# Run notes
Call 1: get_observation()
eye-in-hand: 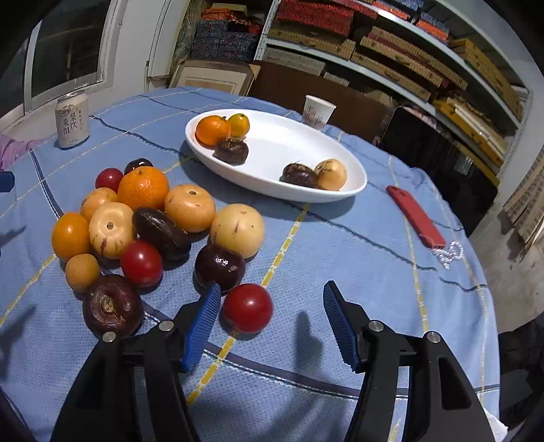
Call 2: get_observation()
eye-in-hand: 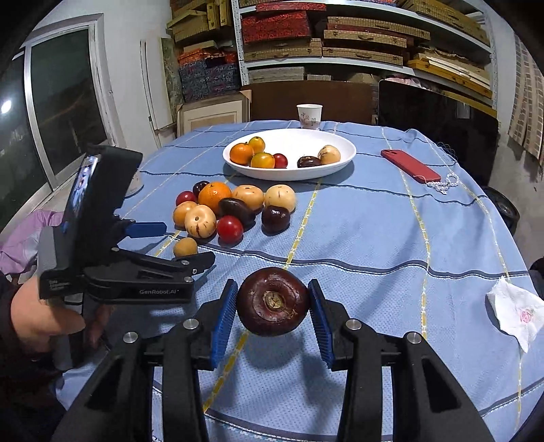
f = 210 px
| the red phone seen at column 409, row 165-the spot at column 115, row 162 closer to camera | the spot at column 115, row 162 |
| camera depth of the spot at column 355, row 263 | 201mm |
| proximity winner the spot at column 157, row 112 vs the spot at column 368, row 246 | the spot at column 368, row 246 |
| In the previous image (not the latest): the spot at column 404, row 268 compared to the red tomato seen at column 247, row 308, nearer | the red tomato seen at column 247, row 308 |
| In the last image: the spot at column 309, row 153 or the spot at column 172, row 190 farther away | the spot at column 309, row 153 |
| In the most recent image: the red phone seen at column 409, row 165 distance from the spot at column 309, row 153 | 218mm |
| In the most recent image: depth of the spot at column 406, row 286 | 160mm |
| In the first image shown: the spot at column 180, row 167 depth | 221mm |
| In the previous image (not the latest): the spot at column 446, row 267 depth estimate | 233mm |
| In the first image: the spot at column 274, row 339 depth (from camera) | 123mm |
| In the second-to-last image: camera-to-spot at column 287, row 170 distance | 223mm |
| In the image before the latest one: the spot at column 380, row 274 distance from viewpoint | 189mm |
